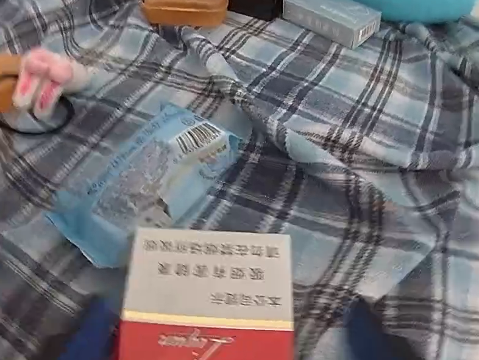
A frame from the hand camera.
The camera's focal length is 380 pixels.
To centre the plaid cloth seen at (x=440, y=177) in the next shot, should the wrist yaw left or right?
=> Right.
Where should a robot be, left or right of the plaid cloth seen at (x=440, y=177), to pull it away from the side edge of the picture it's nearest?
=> Left.
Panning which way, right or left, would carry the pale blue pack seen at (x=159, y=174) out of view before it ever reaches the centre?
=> Right.
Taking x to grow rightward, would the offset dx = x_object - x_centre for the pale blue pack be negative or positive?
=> Negative.
